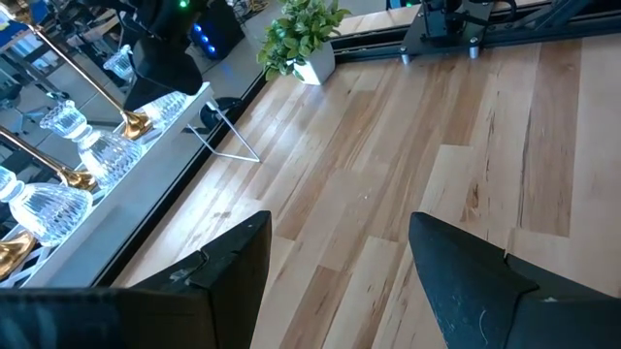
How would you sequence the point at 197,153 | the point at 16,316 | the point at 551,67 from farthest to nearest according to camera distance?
the point at 197,153 > the point at 551,67 > the point at 16,316

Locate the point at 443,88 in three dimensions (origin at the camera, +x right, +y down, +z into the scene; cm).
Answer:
(19.5, -13.1, 46.4)

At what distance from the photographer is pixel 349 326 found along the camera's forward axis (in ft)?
0.998

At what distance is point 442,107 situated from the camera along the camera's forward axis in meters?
0.442

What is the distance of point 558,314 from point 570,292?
1.1 cm

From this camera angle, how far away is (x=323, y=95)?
1.914ft

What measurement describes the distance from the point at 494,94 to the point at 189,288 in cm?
46.7

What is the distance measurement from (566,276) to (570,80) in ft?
0.850

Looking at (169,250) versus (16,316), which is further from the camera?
(169,250)

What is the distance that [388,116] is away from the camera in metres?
0.475

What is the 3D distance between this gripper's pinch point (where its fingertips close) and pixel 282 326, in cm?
26.5

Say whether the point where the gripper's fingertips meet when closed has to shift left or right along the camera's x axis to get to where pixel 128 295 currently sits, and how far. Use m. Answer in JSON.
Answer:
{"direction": "left", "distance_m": 0.032}

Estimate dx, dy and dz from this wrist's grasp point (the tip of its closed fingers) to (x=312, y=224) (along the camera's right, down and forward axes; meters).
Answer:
(-0.010, 0.042, 0.292)

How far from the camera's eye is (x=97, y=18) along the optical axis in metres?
2.819

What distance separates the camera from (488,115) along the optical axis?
15.72 inches

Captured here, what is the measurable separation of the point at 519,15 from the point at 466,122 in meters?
0.223

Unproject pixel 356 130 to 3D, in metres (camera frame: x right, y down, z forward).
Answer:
(0.068, -0.071, 0.484)

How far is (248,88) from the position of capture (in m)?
0.685

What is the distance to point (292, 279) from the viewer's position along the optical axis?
362 mm

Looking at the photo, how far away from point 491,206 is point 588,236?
3.12 inches

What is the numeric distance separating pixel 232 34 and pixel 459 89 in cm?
354.0

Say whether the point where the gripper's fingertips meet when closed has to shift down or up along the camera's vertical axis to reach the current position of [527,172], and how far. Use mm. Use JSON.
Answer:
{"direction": "up", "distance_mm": 24}

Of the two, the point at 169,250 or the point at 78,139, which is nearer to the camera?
the point at 78,139

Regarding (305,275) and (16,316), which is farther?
(305,275)

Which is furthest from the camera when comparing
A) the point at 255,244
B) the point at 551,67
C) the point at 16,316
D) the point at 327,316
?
the point at 551,67

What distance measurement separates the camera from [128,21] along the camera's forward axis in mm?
323

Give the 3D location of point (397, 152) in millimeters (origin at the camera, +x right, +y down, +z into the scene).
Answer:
(114, -32, 422)
